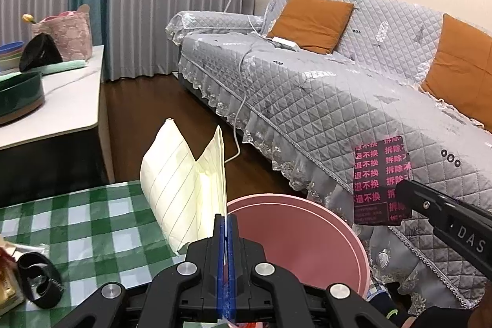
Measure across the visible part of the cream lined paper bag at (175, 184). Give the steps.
True size ~ 5.3 cm
Edges: (141, 187), (225, 182)
Apparent size = sqrt((225 - 141)**2 + (187 - 182)**2) = 84 px
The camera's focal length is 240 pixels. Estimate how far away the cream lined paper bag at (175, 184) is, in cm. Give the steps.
Distance from the camera = focal length * true size / apparent size = 240 * 5.3 / 84 = 15.1 cm
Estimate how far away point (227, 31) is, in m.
1.572
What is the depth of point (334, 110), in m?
0.551
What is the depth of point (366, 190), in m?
0.182
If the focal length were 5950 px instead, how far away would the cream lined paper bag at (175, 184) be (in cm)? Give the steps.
Distance from the camera = focal length * true size / apparent size = 5950 * 5.3 / 84 = 375.4 cm
